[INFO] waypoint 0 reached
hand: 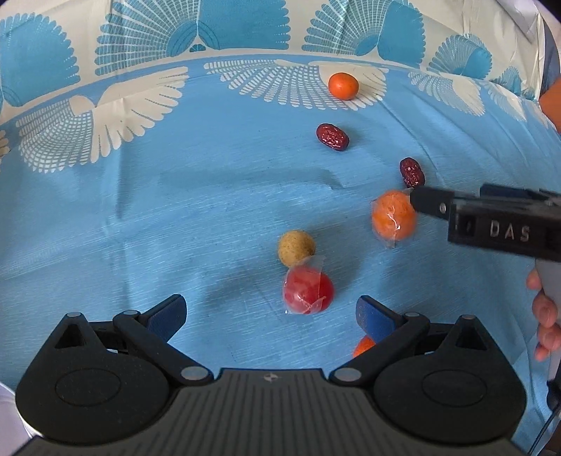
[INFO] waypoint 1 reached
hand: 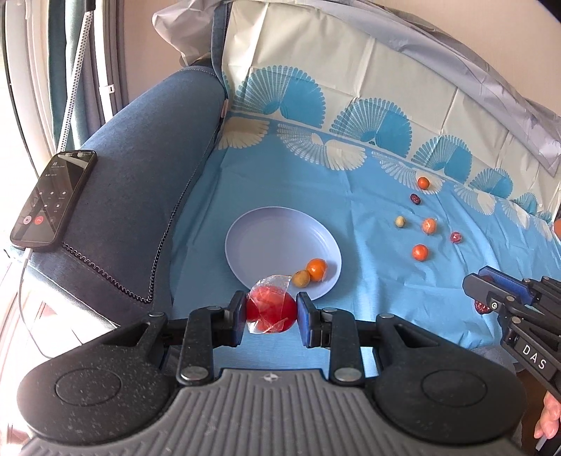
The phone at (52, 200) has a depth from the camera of 222 millimetres.
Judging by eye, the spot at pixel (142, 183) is 320 millimetres from the camera.
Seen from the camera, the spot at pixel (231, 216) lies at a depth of 479 millimetres.
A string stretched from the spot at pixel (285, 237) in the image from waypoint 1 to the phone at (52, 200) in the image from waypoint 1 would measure 379 millimetres.
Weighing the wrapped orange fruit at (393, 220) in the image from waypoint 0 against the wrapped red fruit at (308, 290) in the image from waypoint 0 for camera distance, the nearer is the wrapped red fruit.
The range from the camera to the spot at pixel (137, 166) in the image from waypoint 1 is 322 millimetres.
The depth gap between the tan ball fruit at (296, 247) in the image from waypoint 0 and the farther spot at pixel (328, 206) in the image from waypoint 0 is 39 millimetres.
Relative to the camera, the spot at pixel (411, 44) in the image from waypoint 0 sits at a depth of 346 millimetres.
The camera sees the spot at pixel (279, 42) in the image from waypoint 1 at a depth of 560 millimetres.
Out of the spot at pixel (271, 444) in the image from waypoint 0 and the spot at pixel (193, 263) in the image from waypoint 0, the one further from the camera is the spot at pixel (193, 263) in the image from waypoint 0.
